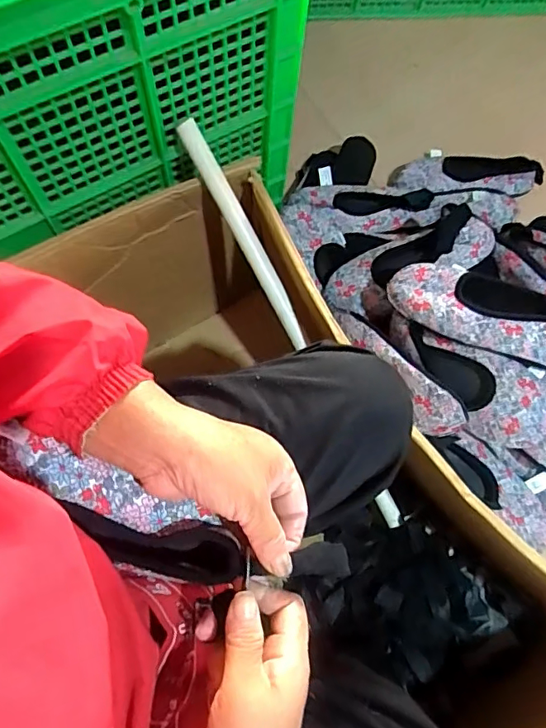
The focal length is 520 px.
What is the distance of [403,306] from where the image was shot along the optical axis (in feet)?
2.327

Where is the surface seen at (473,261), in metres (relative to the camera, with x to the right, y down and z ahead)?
(0.298, -0.148, 0.790)

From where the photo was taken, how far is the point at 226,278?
84.3 cm

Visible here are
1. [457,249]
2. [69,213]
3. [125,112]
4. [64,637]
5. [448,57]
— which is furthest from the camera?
[448,57]

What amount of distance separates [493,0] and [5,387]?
132.0 centimetres

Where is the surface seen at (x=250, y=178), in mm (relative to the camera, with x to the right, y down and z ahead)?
(-28, -225, 656)

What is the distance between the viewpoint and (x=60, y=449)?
0.330 metres

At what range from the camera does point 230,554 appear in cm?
32.0

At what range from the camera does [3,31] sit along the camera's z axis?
43.9 cm

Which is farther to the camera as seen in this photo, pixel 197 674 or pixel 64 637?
pixel 197 674

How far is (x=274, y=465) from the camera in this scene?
32.6cm

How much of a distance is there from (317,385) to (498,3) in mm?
1183

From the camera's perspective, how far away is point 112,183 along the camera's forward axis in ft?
2.126

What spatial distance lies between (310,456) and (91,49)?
426mm

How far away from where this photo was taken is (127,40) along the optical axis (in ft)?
1.664

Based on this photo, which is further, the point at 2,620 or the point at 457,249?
the point at 457,249

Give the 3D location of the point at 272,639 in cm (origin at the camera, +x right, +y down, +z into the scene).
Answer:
(-0.1, 17.5, 31.2)

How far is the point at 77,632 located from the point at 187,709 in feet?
0.607

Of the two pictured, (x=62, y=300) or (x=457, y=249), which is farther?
(x=457, y=249)

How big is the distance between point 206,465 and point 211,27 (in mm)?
473

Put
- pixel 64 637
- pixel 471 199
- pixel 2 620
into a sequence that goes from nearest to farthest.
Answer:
pixel 2 620, pixel 64 637, pixel 471 199

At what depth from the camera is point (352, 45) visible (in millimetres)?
1191

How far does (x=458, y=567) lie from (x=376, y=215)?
0.566 meters
